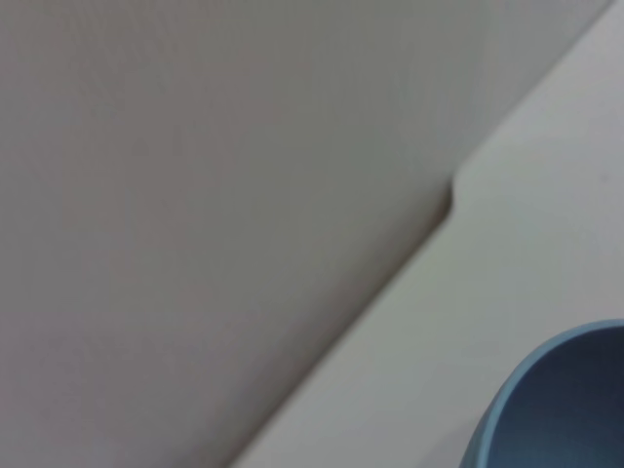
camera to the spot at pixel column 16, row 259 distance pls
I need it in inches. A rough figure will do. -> 9
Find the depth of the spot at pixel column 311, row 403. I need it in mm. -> 353
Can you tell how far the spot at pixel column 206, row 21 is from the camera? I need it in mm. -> 265
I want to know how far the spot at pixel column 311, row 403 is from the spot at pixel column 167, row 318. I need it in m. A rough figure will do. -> 0.10
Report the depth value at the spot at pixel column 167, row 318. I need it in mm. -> 306
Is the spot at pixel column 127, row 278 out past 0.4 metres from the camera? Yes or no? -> No.
